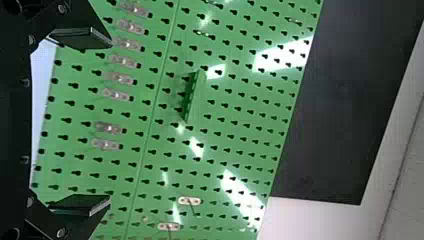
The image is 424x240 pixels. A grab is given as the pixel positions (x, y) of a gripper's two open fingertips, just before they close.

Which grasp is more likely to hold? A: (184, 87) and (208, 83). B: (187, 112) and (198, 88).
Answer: A

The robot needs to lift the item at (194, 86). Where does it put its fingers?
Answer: [[182, 94], [204, 100]]

